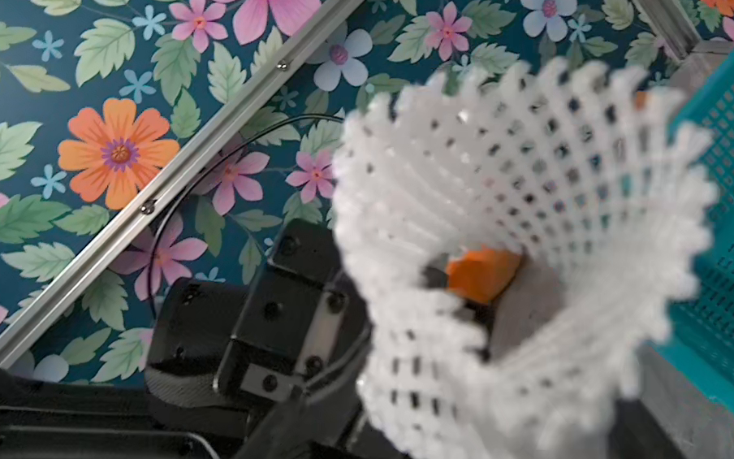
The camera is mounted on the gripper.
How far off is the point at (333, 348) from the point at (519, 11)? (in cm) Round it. 63 centimeters
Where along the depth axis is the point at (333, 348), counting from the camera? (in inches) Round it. 8 inches
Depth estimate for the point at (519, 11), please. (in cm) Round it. 70 centimeters
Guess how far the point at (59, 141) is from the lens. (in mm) 652 millimeters
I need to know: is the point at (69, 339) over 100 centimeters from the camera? No
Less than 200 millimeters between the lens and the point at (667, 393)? No
